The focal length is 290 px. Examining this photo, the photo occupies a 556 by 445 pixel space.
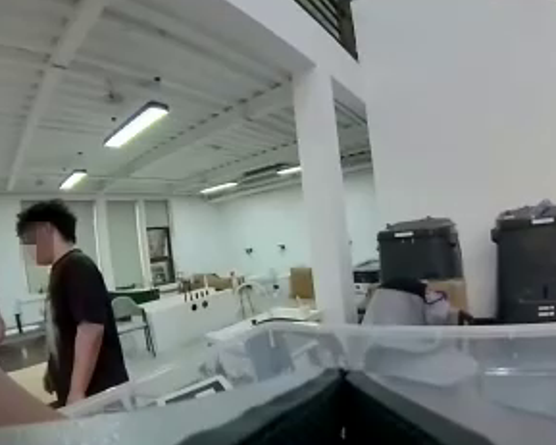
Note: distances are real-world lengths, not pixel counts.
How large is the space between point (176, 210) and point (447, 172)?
16.655ft

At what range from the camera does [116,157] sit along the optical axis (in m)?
4.303

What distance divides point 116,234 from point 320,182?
504.9 cm

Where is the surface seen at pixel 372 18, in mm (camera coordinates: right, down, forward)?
(911, -2205, 2640)

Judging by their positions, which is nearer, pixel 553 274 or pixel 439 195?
pixel 553 274

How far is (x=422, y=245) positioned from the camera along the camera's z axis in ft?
5.786

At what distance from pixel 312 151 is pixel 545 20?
2.481m

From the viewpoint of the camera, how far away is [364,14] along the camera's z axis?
269.6 cm

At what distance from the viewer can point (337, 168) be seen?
2.158 m

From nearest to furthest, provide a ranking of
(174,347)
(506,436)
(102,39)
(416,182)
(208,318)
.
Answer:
(506,436) → (102,39) → (416,182) → (174,347) → (208,318)

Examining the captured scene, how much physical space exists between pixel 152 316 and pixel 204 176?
9.836ft

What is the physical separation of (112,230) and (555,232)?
6571 millimetres

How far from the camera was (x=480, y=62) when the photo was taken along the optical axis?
2009 mm

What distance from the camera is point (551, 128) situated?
1.682 meters

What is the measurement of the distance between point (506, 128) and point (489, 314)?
1.654 metres

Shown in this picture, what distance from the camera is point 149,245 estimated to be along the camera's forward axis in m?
5.811

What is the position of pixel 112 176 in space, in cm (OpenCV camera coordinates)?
(-296.2, -81.2, 504.1)

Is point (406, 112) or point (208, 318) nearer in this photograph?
point (406, 112)

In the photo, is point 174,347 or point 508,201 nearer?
point 508,201

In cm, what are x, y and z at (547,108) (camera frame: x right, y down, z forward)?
(218.3, -99.5, 168.8)

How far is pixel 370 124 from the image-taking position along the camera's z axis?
8.926ft

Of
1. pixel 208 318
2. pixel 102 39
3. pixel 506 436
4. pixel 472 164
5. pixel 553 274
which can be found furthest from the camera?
pixel 208 318

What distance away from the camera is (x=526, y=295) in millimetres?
1349
